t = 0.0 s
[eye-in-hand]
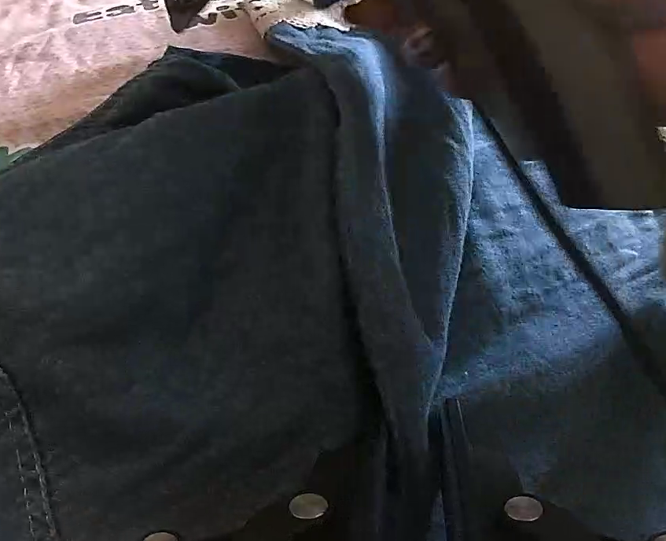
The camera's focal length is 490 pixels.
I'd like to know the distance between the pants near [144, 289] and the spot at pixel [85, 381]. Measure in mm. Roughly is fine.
26
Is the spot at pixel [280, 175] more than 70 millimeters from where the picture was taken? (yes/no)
Yes
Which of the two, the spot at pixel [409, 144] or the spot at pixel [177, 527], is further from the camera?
spot at pixel [409, 144]
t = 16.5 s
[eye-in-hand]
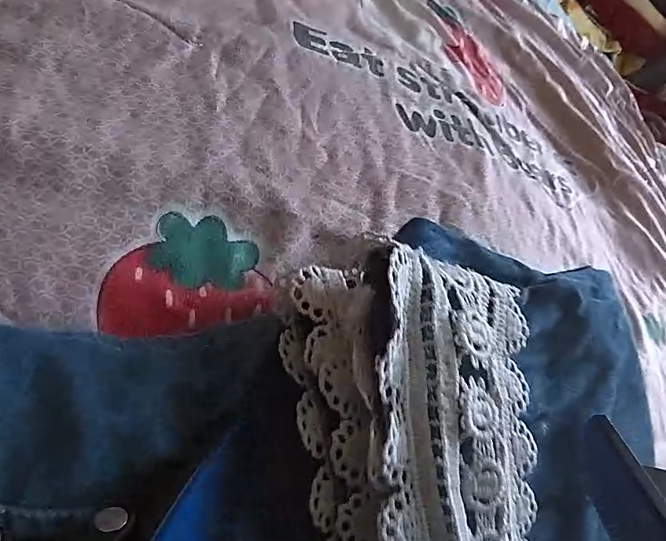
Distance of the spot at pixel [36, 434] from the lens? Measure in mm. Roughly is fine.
76
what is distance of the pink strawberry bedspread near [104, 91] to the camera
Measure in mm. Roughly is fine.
145
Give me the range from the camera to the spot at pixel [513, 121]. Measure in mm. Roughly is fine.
316
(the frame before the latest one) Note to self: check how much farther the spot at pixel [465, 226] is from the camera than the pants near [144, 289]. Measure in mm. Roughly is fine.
30
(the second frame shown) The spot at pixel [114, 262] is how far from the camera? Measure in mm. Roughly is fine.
126
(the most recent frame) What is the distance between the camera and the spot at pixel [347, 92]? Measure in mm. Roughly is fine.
215
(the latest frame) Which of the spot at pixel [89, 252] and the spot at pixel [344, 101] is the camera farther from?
spot at pixel [344, 101]
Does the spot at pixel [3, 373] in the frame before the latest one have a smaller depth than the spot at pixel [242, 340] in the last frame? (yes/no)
Yes
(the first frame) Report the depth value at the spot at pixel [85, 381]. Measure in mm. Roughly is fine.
99
